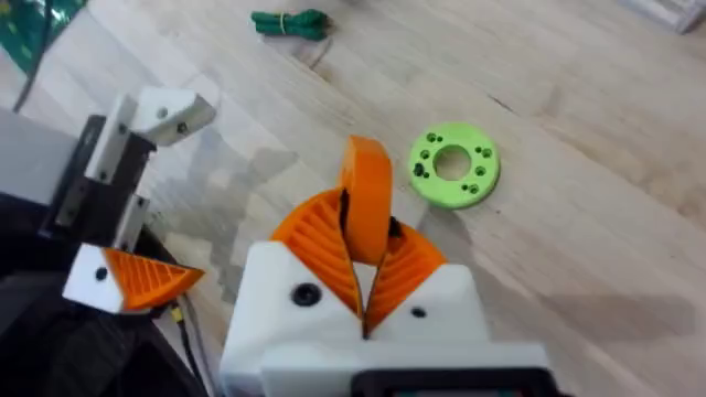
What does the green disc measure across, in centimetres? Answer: 8.7 centimetres
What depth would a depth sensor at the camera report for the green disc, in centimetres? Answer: 39.4 centimetres
